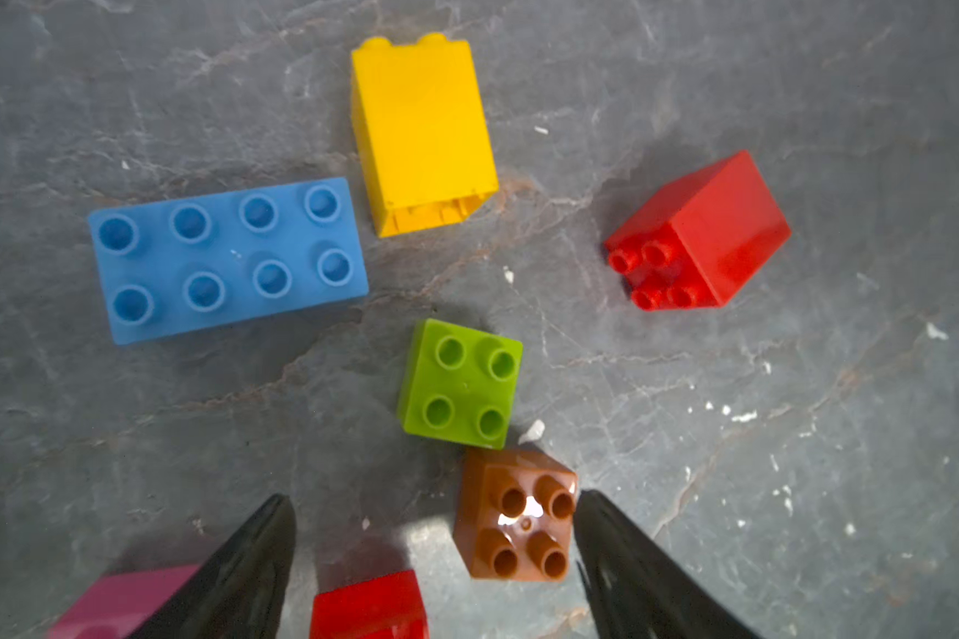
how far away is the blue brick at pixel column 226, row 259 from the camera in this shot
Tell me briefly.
Somewhere near 96mm.
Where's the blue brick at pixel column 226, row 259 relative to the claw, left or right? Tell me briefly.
Easy: left.
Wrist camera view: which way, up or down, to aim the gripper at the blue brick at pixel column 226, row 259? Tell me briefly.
Nudge it up.
